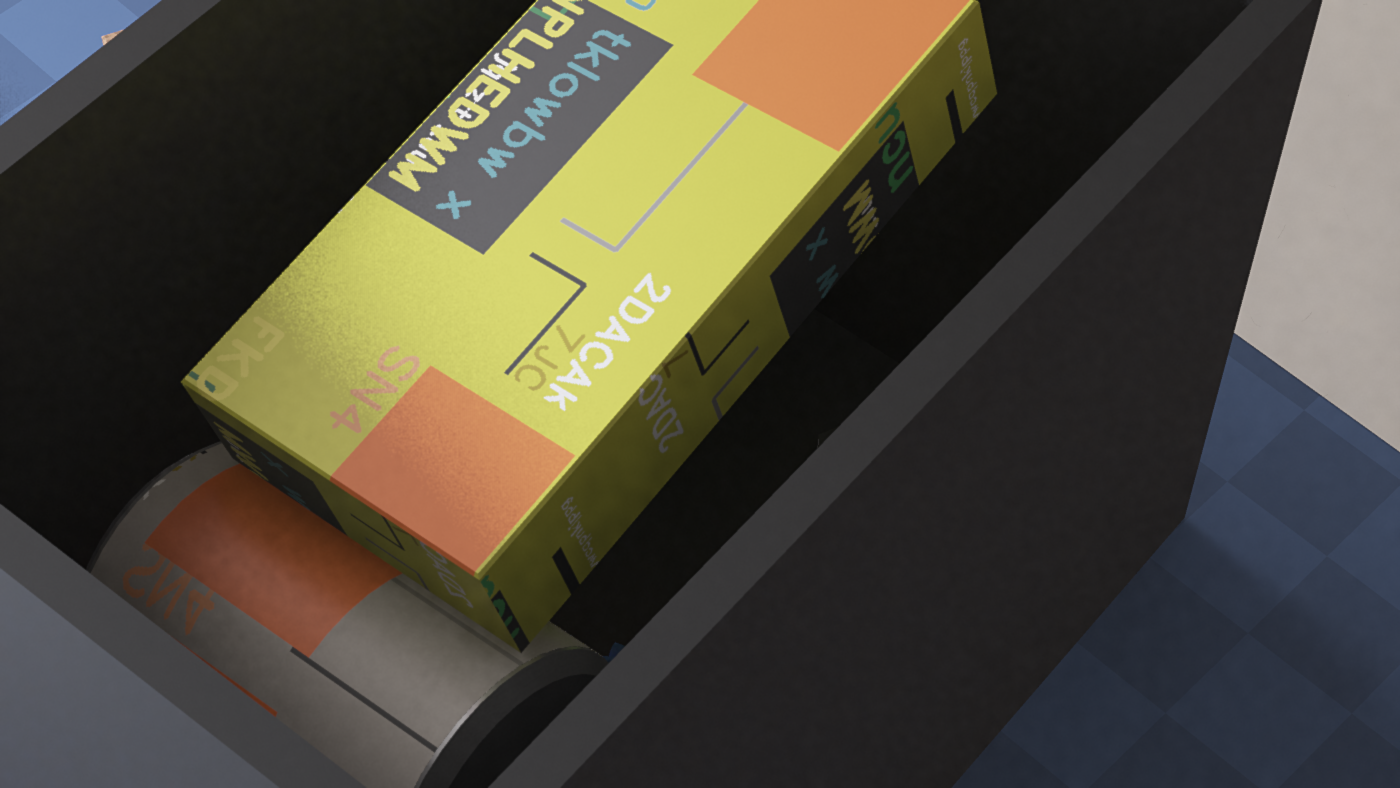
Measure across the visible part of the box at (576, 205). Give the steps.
True span ≈ 9.6 cm
Opposite edges: (447, 96), (764, 365)
Apparent span = √((764 − 447)² + (365 − 96)²) = 416 px
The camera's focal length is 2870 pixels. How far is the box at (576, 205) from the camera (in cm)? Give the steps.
Distance from the camera = focal length × true span / apparent span = 2870 × 9.6 / 416 = 66.2 cm
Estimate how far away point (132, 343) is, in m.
0.69
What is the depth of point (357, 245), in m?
0.64
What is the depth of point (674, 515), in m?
0.83
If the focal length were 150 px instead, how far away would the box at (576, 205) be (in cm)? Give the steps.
Distance from the camera = focal length × true span / apparent span = 150 × 9.6 / 416 = 3.5 cm
